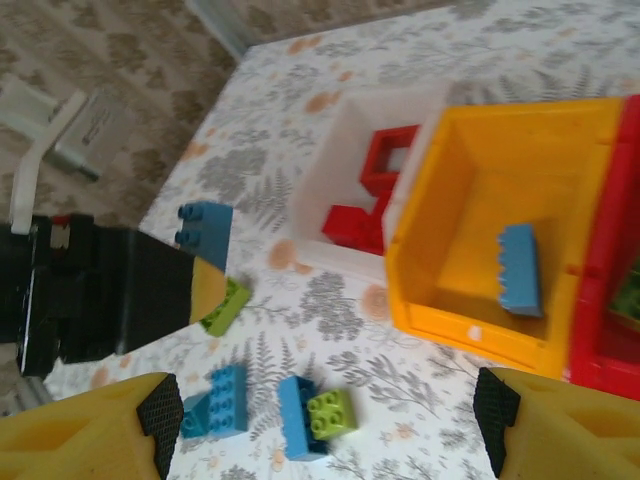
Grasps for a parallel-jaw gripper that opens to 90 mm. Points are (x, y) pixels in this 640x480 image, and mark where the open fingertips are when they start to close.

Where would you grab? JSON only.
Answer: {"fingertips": [[218, 450], [251, 359]]}

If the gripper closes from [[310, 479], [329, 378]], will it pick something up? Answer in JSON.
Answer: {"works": true}

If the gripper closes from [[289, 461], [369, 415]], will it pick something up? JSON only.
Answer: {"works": true}

